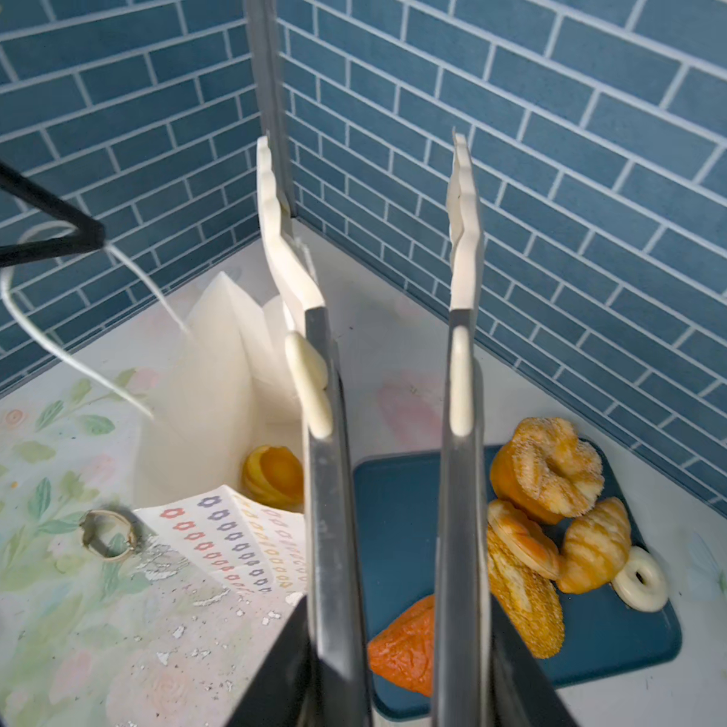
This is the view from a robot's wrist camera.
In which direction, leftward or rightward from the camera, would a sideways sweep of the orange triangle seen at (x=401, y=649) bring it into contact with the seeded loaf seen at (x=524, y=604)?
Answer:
Rightward.
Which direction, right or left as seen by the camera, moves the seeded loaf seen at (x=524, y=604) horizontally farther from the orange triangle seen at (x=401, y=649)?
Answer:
Right.
